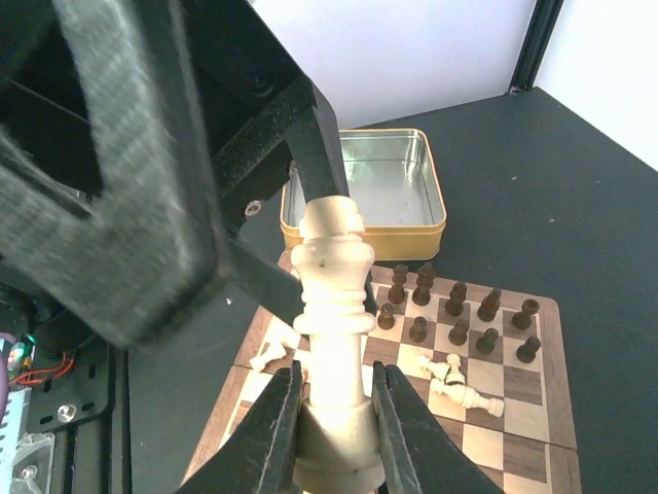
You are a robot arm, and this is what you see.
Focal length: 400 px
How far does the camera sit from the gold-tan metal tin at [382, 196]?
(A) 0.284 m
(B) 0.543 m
B
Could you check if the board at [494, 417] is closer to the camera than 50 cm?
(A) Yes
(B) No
A
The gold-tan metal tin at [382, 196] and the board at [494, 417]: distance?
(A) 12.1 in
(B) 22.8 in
A
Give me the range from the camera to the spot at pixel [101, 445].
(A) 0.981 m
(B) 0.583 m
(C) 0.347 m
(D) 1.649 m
C
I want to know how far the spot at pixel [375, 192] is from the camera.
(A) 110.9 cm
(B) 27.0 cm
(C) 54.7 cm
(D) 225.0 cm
C
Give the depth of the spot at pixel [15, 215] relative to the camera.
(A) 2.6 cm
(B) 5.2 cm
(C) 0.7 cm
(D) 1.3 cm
B
